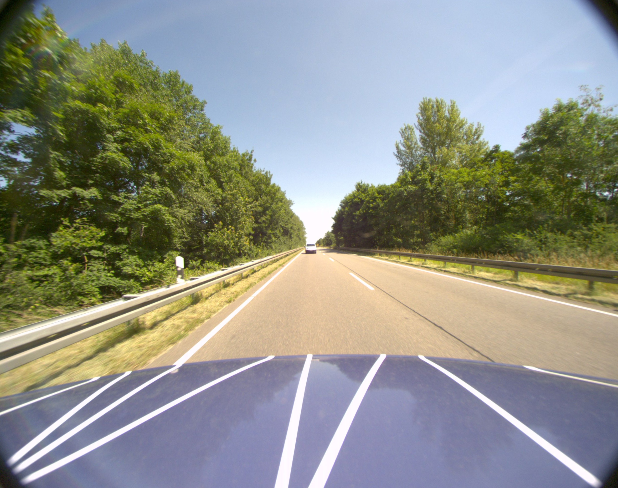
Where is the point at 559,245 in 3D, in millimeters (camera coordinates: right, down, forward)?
(12927, -54, 11256)

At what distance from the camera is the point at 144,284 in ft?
31.8

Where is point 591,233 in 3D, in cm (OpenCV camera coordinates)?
(1578, -74, 1219)

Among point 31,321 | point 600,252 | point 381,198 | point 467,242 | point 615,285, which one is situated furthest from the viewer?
point 381,198

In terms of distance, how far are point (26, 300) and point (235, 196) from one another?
13.2m

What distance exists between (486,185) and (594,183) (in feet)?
32.6

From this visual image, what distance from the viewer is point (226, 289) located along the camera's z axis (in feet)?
24.6

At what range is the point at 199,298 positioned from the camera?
5.59 m

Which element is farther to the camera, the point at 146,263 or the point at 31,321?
the point at 146,263

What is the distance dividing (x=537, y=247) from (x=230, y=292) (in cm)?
1565

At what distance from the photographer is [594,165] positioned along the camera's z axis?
11668mm

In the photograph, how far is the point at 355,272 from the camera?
479 inches

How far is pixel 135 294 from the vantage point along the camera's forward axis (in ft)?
29.9

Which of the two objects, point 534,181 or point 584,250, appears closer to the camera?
point 584,250

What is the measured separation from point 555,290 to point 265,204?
23.8 m

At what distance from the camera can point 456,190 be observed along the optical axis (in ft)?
75.8

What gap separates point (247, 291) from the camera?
7.57m

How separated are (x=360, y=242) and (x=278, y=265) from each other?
106 feet

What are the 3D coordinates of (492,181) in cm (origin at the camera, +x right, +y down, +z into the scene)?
(1678, -597, 2001)

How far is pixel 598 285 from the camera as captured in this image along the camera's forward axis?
5.06 metres

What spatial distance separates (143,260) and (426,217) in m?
30.8

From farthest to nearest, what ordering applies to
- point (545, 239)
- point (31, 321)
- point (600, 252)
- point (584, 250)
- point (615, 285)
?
1. point (545, 239)
2. point (584, 250)
3. point (600, 252)
4. point (31, 321)
5. point (615, 285)

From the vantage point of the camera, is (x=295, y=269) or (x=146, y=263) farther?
(x=295, y=269)
